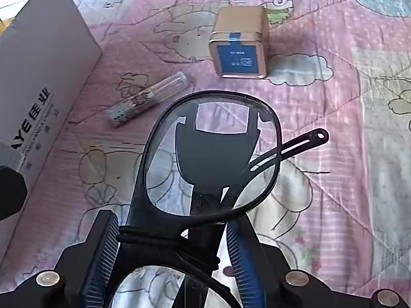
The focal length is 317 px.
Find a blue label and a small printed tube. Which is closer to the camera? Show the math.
Blue label: at (239, 43), depth: about 25.2 cm
Small printed tube: at (149, 100), depth: about 29.1 cm
Comparison: 25.2 < 29.1
Closer to the camera: blue label
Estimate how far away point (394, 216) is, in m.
0.17
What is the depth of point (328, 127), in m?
0.23
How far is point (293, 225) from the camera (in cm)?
19.5
